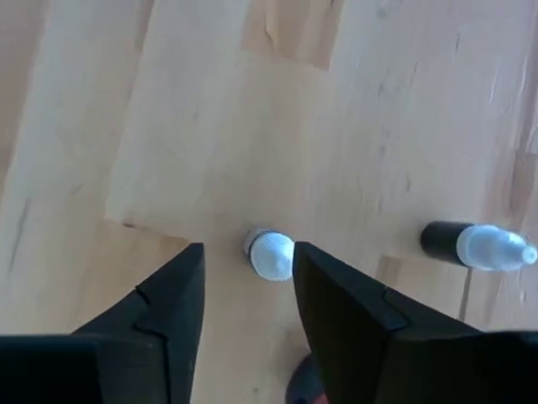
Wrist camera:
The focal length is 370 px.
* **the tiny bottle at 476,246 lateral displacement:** Right by 4in
